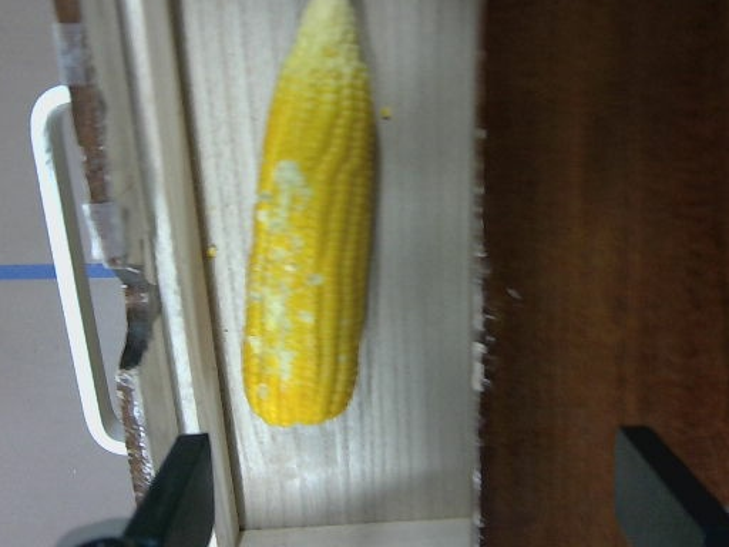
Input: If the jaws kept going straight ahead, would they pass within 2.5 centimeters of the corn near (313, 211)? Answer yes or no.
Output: no
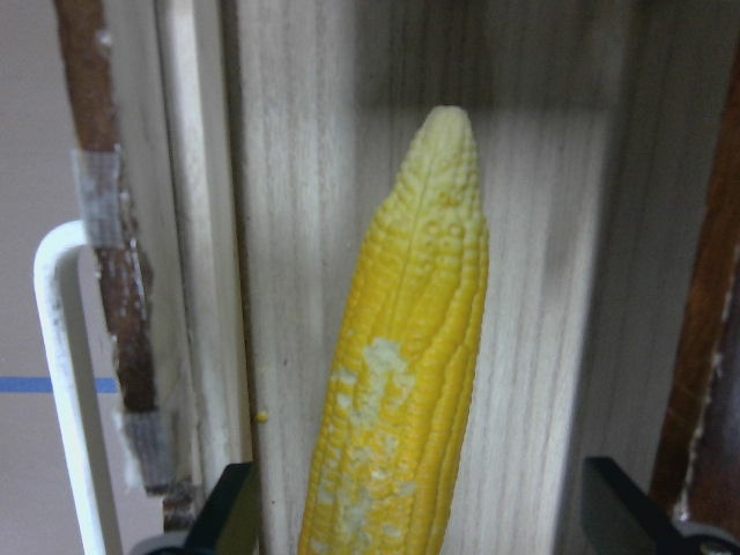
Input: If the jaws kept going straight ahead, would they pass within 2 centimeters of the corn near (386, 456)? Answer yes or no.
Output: yes
